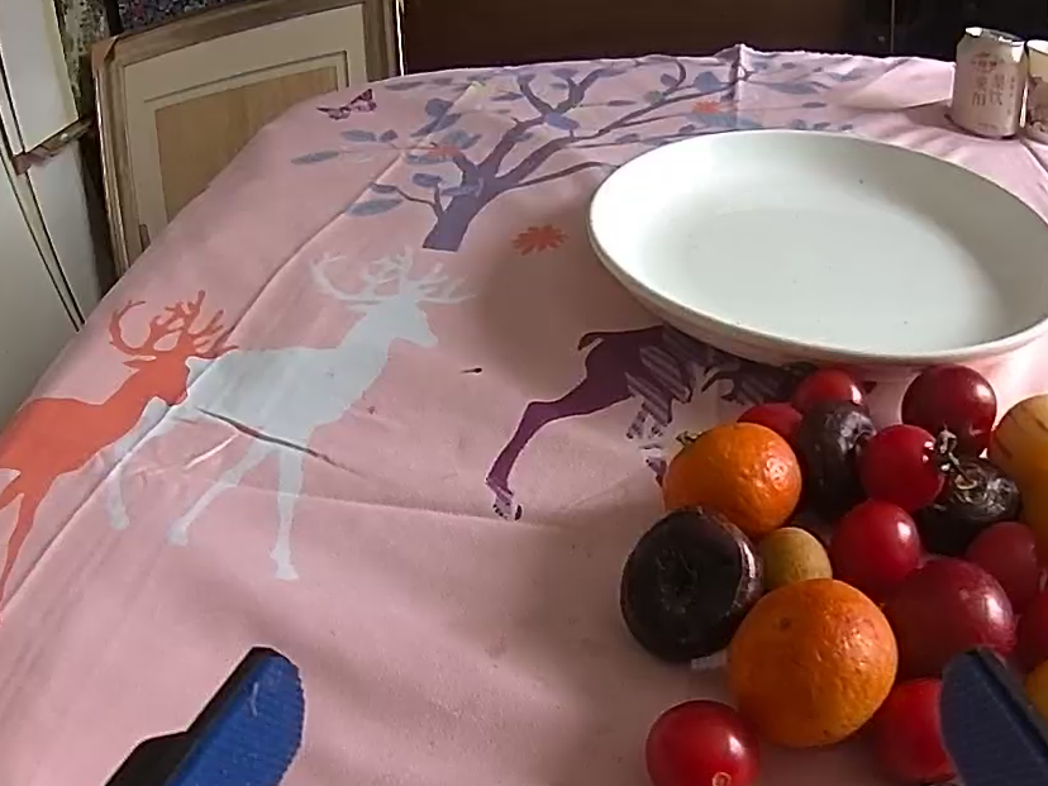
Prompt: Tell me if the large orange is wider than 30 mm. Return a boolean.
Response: true

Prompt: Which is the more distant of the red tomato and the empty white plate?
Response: The empty white plate, it's more distant.

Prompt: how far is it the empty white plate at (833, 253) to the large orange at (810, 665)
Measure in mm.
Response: My estimate is 284 mm.

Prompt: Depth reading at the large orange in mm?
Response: I'd say 186 mm.

